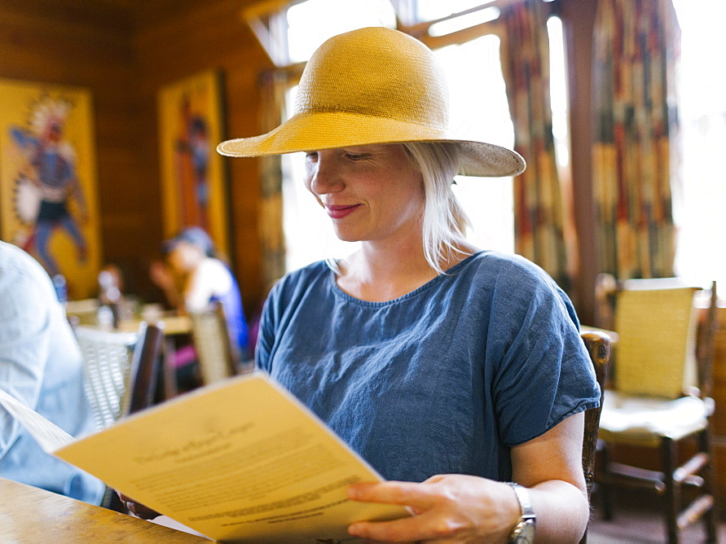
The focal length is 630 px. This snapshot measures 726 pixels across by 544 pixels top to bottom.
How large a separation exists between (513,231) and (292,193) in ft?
6.53

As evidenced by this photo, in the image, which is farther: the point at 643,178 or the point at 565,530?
the point at 643,178

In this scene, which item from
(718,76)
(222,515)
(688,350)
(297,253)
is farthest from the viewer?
(297,253)

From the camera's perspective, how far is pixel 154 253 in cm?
650

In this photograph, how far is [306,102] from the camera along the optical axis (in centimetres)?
107

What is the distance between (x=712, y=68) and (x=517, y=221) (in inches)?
46.3

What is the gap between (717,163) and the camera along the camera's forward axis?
306cm

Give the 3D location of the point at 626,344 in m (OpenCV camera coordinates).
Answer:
(1.13, 0.31, 2.69)

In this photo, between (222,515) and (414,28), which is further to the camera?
(414,28)

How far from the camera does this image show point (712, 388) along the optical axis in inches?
114

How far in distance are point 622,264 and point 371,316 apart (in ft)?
8.09

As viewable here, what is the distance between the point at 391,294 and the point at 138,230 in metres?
5.95

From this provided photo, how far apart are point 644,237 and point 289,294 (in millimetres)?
2394

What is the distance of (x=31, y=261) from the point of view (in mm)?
1361

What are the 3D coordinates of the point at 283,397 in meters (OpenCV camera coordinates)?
(-0.06, 0.10, 0.50)

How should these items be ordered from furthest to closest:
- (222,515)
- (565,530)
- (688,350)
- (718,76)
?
(718,76) > (688,350) > (565,530) > (222,515)

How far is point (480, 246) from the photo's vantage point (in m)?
1.10

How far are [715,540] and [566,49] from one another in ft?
8.18

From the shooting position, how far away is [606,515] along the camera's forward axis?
280cm

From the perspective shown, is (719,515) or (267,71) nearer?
(719,515)

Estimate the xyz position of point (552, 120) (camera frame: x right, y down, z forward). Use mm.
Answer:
(1025, -816, 3388)

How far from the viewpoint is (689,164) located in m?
3.12

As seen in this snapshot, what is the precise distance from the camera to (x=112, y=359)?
1.52 m
